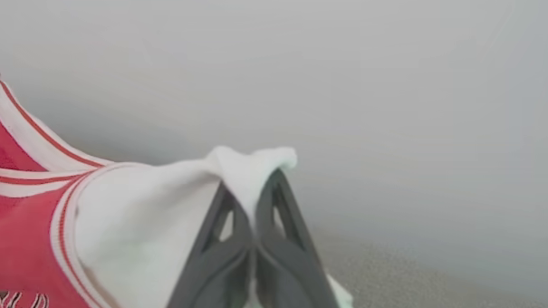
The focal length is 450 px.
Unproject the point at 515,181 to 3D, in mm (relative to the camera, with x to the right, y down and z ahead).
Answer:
(269, 29, 525)

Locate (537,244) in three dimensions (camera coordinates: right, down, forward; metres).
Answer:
(0.322, 0.109, 0.584)

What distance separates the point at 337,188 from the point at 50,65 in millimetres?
454

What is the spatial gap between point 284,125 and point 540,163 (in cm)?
28.3

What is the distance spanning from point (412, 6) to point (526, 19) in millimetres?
96

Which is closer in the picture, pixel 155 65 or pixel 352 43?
pixel 352 43

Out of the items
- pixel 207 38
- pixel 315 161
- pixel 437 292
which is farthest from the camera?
pixel 315 161

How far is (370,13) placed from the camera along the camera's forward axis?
43.3cm

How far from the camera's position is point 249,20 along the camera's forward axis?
0.478 m

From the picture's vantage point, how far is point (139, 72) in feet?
1.931

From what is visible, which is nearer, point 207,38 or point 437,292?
point 437,292

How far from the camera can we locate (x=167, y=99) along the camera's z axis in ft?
1.993

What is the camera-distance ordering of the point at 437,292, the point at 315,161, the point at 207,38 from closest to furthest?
the point at 437,292
the point at 207,38
the point at 315,161

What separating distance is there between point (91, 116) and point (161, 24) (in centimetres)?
25.1

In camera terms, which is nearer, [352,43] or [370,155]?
[352,43]

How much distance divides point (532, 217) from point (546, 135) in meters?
0.129

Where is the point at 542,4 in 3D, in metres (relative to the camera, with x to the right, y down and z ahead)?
(0.228, -0.127, 0.382)

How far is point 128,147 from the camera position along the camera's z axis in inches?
28.15

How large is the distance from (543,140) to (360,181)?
0.693ft

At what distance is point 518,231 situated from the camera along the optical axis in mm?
579

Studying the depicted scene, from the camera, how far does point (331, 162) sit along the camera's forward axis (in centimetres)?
59.5

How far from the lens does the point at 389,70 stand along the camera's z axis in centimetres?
47.2

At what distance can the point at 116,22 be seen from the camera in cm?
53.9
